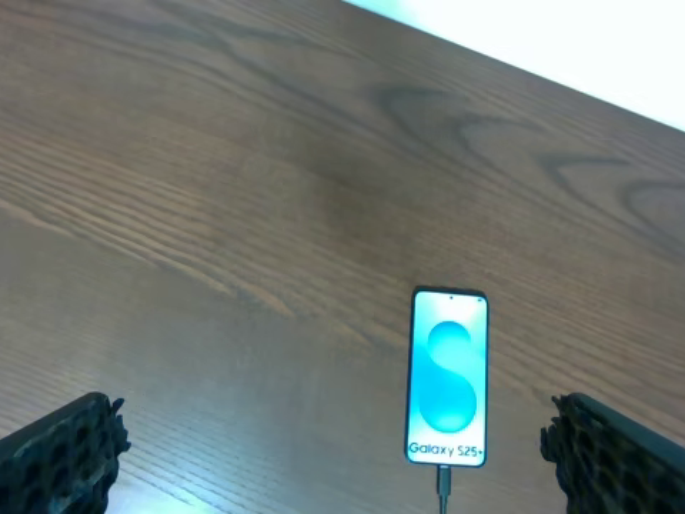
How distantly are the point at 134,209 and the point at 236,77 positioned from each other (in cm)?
17.3

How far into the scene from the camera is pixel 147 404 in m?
0.404

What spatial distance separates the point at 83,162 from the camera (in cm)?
44.4

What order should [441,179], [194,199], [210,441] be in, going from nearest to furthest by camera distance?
[210,441] → [194,199] → [441,179]

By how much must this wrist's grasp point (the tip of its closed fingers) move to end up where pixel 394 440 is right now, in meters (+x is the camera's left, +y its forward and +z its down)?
(-0.051, 0.329, 0.134)

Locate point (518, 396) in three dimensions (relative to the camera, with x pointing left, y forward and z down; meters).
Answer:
(-0.169, 0.448, 0.134)

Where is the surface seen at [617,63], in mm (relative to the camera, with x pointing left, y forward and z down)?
(-286, 486, -202)

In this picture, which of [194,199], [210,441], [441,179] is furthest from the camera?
[441,179]

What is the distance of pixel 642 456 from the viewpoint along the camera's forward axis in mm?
70

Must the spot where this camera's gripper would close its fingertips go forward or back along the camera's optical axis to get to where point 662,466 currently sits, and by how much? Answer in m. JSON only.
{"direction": "back", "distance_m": 0.028}

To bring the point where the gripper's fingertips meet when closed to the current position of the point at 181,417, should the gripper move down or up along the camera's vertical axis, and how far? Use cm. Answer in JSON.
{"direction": "down", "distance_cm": 10.8}

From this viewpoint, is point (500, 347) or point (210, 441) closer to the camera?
point (210, 441)

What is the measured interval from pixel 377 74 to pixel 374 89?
0.060 ft

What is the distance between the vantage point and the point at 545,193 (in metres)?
0.499

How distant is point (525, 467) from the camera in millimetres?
435

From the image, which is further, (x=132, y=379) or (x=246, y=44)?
(x=246, y=44)

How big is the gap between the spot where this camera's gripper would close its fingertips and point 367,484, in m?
0.362

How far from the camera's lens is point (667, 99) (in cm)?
51.0

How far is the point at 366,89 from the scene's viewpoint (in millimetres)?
499

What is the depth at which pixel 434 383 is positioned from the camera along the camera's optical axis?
43.3 centimetres

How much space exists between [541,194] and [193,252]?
1.196 feet

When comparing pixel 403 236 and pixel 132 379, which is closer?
pixel 132 379

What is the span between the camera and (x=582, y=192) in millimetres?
505

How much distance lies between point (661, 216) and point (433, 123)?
0.271m

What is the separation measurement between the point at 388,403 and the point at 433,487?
8.4 cm

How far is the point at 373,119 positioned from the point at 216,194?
18.2cm

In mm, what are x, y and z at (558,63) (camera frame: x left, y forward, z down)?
(-236, 509, -212)
